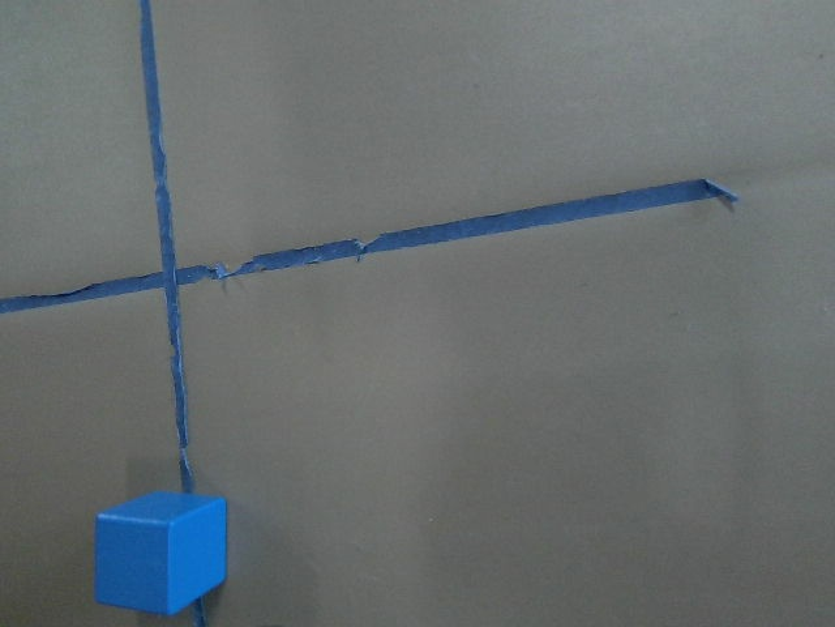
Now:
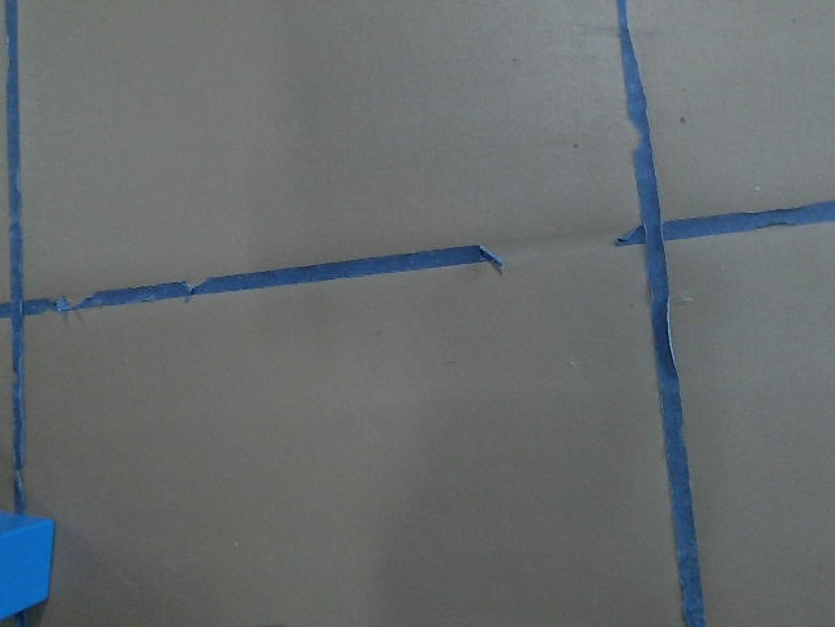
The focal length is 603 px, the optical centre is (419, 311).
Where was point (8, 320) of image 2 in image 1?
[161, 290]
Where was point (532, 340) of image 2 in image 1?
[776, 284]
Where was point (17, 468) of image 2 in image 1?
[182, 446]
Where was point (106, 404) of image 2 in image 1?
[275, 375]
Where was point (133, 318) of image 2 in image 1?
[299, 281]
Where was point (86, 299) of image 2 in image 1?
[246, 264]
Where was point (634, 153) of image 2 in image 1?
out of view
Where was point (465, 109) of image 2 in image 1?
[678, 23]
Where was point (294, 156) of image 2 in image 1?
[473, 92]
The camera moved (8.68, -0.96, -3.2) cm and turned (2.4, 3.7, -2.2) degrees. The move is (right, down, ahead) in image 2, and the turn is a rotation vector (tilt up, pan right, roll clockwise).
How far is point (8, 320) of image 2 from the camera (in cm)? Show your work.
In image 1: (161, 290)
Lens distortion: small
With the camera's turn undone = (161, 290) rotated by (-2.4, -3.7, 2.2) degrees = (114, 304)
Disparity in x = 114 − 8 = 106 px
Pixels from centre = 114 − 419 = -305 px
Depth = (focal length × move right − pixels from centre × move ahead) ÷ disparity = (603 × 8.68 − (-305) × (-3.2)) ÷ 106 = (5234.04 − 976) ÷ 106 = 4258.04 ÷ 106 = 40.2 cm
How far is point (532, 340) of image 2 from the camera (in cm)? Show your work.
In image 1: (776, 284)
Lens distortion: small
With the camera's turn undone = (776, 284) rotated by (-2.4, -3.7, 2.2) degrees = (725, 322)
Disparity in x = 725 − 532 = 193 px
Pixels from centre = 725 − 419 = 306 px
Depth = (focal length × move right − pixels from centre × move ahead) ÷ disparity = (603 × 8.68 − 306 × (-3.2)) ÷ 193 = (5234.04 − (-979.2)) ÷ 193 = 6213.24 ÷ 193 = 32.2 cm
